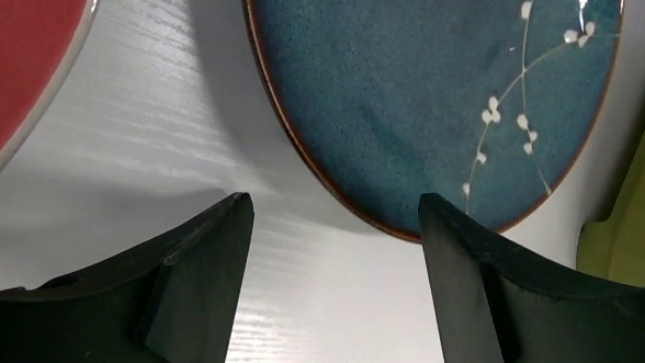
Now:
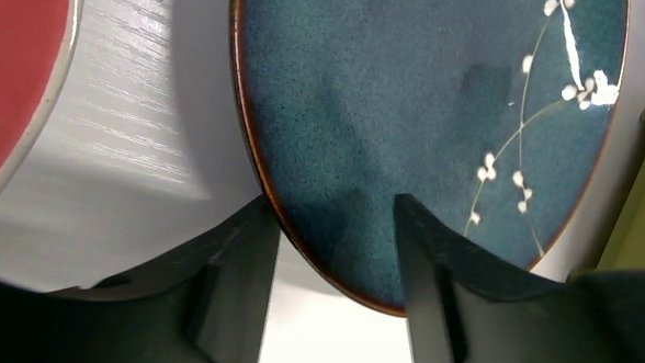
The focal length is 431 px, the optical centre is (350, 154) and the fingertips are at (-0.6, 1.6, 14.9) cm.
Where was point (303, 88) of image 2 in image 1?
[308, 24]
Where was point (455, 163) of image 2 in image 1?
[459, 106]
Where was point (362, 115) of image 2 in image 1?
[366, 55]
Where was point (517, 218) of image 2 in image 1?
[523, 159]
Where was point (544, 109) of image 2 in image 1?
[545, 54]
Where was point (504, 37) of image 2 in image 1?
out of view
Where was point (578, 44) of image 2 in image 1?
out of view
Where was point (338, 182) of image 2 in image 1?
[346, 115]
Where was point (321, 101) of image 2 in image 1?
[326, 38]
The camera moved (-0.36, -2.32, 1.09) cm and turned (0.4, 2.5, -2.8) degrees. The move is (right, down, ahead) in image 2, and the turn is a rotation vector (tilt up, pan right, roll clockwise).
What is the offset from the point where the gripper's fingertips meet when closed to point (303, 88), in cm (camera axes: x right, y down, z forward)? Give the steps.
Same point in image 1: (308, 24)
Lens distortion: small
With the camera's turn undone = (308, 24) rotated by (-0.4, -2.5, 2.8) degrees = (295, 24)
Shift in y = 24 − 88 = -64 px
Pixels from centre = 24 − 154 = -130 px
Depth = (focal length × move down − pixels from centre × move ahead) / shift = (431 × (-2.32) − (-130) × 1.09) / (-64) = (-999.92 − (-141.7)) / (-64) = -858.22 / (-64) = 13.4 cm
Right of the camera = (x − centre x) × depth / focal length = (303 − 350) × 13.4 / 431 = -1.5 cm
Down from the camera = (y − centre y) × depth / focal length = (88 − 154) × 13.4 / 431 = -2.1 cm
From the fingertips = (right, down, depth) − fingertips = (-1.5, -2.1, 13.4) − (-0.6, 1.6, 14.9) = (-0.9, -3.7, -1.5) cm
Would the fingertips close on that exact spot? no
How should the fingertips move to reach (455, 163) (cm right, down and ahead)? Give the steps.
Same point in image 1: (459, 106)
Lens distortion: small
With the camera's turn undone = (459, 106) rotated by (-0.4, -2.5, 2.8) degrees = (441, 114)
Shift in y = 114 − 163 = -49 px
Pixels from centre = 114 − 154 = -40 px
Depth = (focal length × move down − pixels from centre × move ahead) / shift = (431 × (-2.32) − (-40) × 1.09) / (-49) = (-999.92 − (-43.6)) / (-49) = -956.32 / (-49) = 19.5 cm
Right of the camera = (x − centre x) × depth / focal length = (455 − 350) × 19.5 / 431 = 4.8 cm
Down from the camera = (y − centre y) × depth / focal length = (163 − 154) × 19.5 / 431 = 0.4 cm
From the fingertips = (right, down, depth) − fingertips = (4.8, 0.4, 19.5) − (-0.6, 1.6, 14.9) = (5.4, -1.2, 4.6) cm
Would the fingertips close on that exact spot? no
